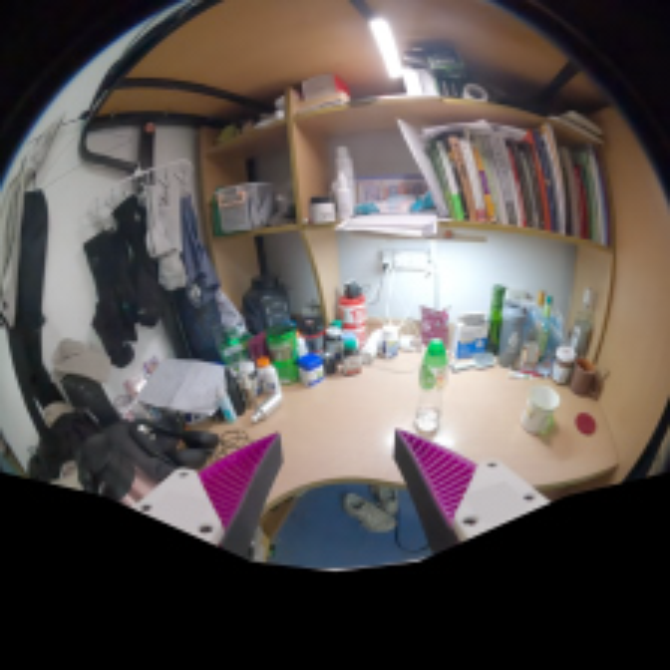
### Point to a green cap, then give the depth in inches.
(435, 348), 19.5 inches

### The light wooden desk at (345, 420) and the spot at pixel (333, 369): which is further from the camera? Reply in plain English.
The farther one is the spot at pixel (333, 369).

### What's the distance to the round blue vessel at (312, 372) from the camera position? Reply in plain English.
That's 30.4 inches.

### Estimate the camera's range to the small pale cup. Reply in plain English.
I'd estimate 17.3 inches.

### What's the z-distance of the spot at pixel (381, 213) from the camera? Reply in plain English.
Around 26.4 inches.

